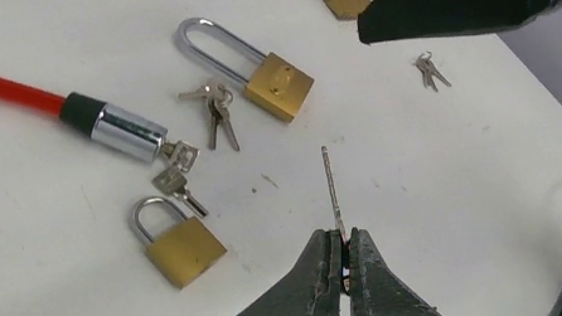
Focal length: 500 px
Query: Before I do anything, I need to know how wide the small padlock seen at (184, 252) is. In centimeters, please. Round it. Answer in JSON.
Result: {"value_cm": 4}
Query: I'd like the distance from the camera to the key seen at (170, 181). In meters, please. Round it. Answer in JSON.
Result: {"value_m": 0.32}
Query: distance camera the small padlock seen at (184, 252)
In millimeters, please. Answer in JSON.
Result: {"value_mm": 291}
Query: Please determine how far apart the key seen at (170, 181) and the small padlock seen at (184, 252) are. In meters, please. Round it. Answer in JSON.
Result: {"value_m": 0.05}
